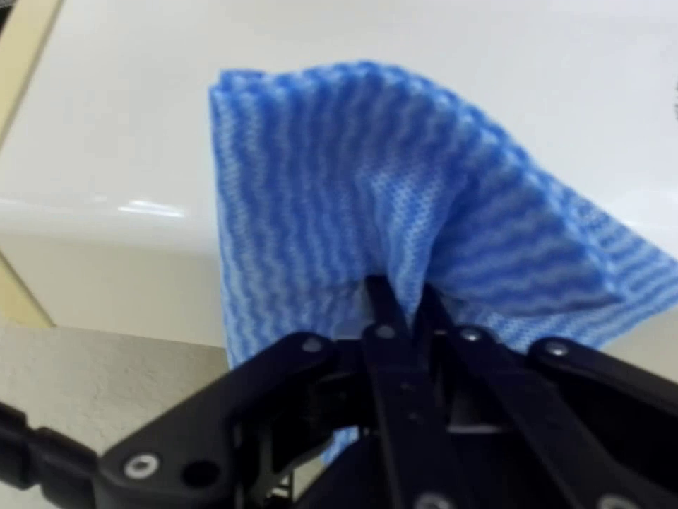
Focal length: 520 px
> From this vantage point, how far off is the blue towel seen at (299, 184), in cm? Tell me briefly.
14.1 cm from the camera.
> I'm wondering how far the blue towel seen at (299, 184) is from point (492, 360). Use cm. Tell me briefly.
Looks like 6.6 cm.
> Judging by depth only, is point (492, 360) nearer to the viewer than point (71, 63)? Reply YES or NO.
YES.
